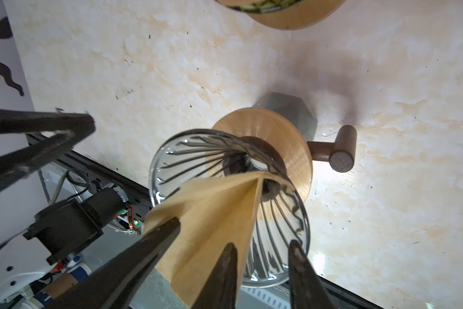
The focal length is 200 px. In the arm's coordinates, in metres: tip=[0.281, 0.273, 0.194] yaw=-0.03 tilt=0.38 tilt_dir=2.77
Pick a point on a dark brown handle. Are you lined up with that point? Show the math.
Dark brown handle: pixel (338, 152)
Spot straight below the gripper: (293, 172)
Offset right in the image ≈ 0.033 m
Offset up in the image ≈ 0.015 m
Image right, in the arm's axes = (cos(yaw), sin(yaw)) = (cos(-0.03), sin(-0.03)) = (1.000, -0.030)
Image up, in the arm's axes = (-sin(yaw), cos(yaw)) = (0.030, 1.000)
Move = offset right × image right + offset up × image up = 0.033 × (1.000, -0.030) + 0.015 × (0.030, 1.000) = (0.033, 0.014) m
New position = tip + move = (0.281, 0.273) + (0.033, 0.014) = (0.314, 0.287) m
Distance to move = √(0.033² + 0.014²) = 0.036 m
Lined up (within 0.02 m)? 0.036 ≥ 0.02, so no
